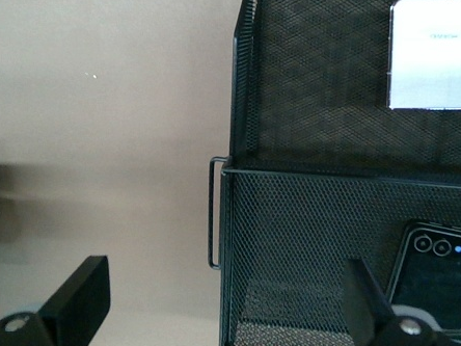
**How much do I need to move up or down, in my own frame, to center the gripper on the basket at (234,183)? Report lengths in centimeters. Format: JSON Positive means down.**
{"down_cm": -0.3}

**Along the tool's pointing axis, how far past the tip is the basket at (234,183)? Report lengths in centimeters. Format: JSON**
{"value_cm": 12.1}

